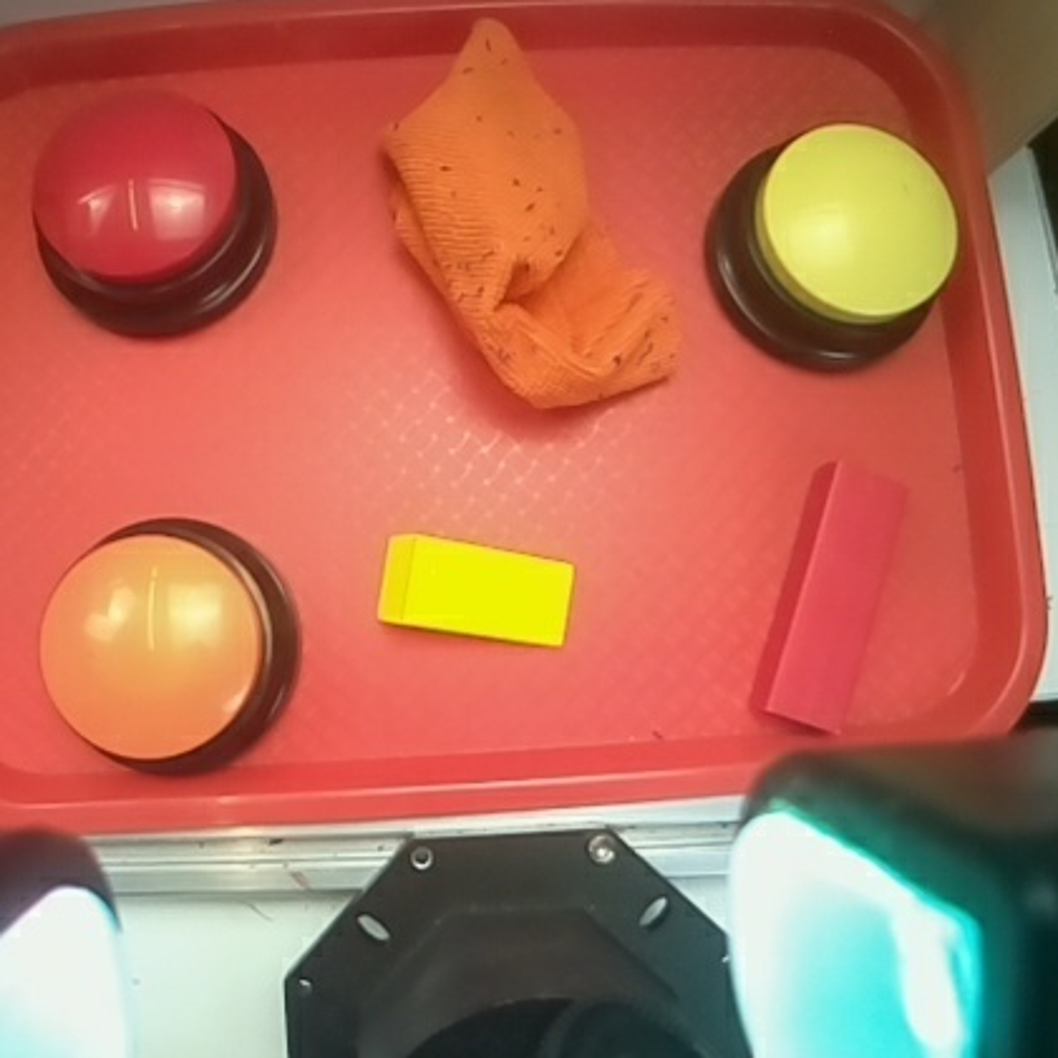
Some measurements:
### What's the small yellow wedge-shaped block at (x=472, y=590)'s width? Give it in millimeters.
31

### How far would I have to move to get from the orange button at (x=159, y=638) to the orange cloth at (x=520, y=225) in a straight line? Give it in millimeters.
180

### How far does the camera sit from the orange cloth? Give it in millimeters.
275

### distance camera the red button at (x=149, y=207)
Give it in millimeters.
277

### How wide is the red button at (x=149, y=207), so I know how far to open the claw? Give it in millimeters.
73

